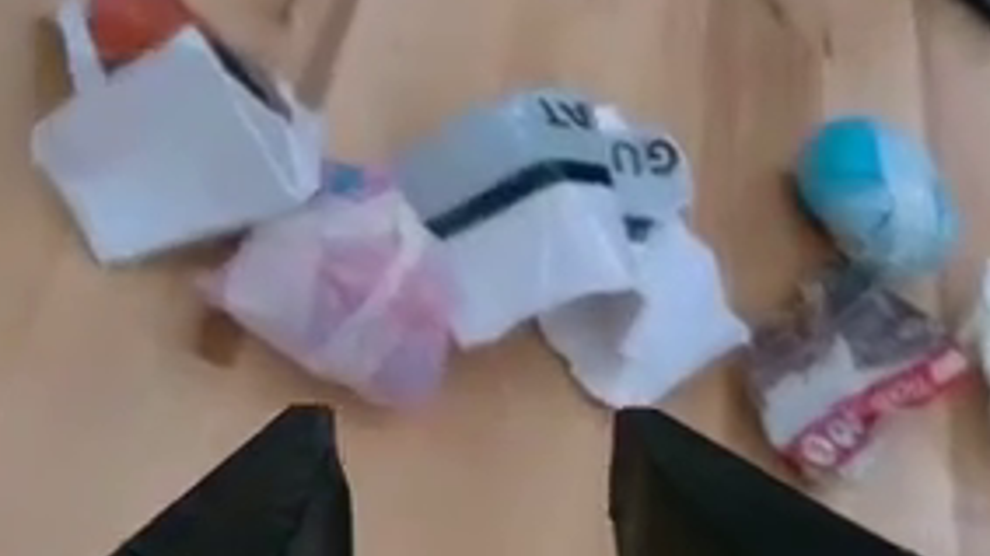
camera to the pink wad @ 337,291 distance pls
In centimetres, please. Roughly 23.8 cm
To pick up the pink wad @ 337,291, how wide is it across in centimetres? Roughly 4.8 cm
